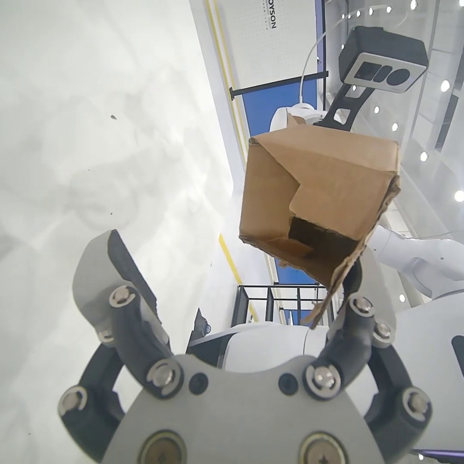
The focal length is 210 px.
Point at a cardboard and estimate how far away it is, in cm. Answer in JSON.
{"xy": [318, 190], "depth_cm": 10.5}
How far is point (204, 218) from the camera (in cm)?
45.4
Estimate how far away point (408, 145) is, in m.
4.863
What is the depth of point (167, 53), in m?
0.321
